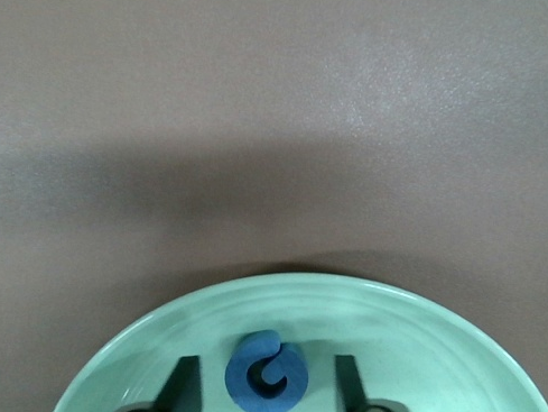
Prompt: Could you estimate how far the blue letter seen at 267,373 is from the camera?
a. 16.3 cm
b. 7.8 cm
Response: a. 16.3 cm

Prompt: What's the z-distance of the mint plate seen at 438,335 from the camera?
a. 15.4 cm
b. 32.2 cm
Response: a. 15.4 cm

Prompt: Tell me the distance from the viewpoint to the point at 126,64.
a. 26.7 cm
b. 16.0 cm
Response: b. 16.0 cm

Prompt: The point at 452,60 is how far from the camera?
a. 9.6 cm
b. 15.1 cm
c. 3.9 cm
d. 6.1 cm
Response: b. 15.1 cm

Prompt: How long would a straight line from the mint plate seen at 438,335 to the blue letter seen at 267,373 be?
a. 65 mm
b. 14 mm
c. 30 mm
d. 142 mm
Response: a. 65 mm

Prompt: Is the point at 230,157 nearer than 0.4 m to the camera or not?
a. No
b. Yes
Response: b. Yes

